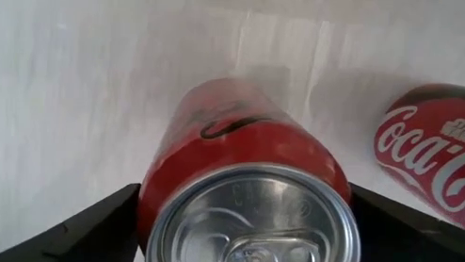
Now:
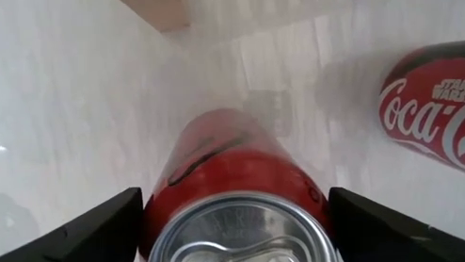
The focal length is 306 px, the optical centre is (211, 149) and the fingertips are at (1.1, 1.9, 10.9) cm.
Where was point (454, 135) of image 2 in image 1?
[450, 174]
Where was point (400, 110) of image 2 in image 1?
[400, 136]
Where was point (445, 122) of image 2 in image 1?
[446, 159]
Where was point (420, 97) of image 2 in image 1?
[427, 129]
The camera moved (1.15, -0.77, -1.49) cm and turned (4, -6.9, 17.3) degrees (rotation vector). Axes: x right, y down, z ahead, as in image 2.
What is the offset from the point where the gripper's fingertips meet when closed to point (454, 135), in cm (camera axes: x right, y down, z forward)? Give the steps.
In image 1: (450, 174)
Lens distortion: small
With the camera's turn undone = (450, 174) rotated by (-4, 6.9, -17.3) degrees = (515, 113)
Disparity in x = 515 - 454 = 61 px
Pixels from centre = 515 - 211 = 304 px
Depth = (focal length · move right - pixels from centre · move ahead) / disparity = (306 · 1.15 - 304 · (-1.49)) / 61 = (351.9 - (-452.96)) / 61 = 804.86 / 61 = 13.2 cm
Right of the camera = (x - centre x) · depth / focal length = (454 - 211) · 13.2 / 306 = 10.5 cm
Down from the camera = (y - centre y) · depth / focal length = (135 - 149) · 13.2 / 306 = -0.6 cm
From the fingertips = (right, down, depth) - fingertips = (10.5, -0.6, 13.2) - (1.1, 1.9, 10.9) = (9.4, -2.5, 2.3) cm
Between the fingers? no
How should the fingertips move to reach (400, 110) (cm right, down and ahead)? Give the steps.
In image 1: (400, 136)
Lens distortion: small
With the camera's turn undone = (400, 136) rotated by (-4, 6.9, -17.3) degrees = (442, 91)
Disparity in x = 442 - 400 = 42 px
Pixels from centre = 442 - 211 = 231 px
Depth = (focal length · move right - pixels from centre · move ahead) / disparity = (306 · 1.15 - 231 · (-1.49)) / 42 = (351.9 - (-344.19)) / 42 = 696.09 / 42 = 16.6 cm
Right of the camera = (x - centre x) · depth / focal length = (400 - 211) · 16.6 / 306 = 10.3 cm
Down from the camera = (y - centre y) · depth / focal length = (110 - 149) · 16.6 / 306 = -2.1 cm
From the fingertips = (right, down, depth) - fingertips = (10.3, -2.1, 16.6) - (1.1, 1.9, 10.9) = (9.2, -4.0, 5.7) cm
Between the fingers? no
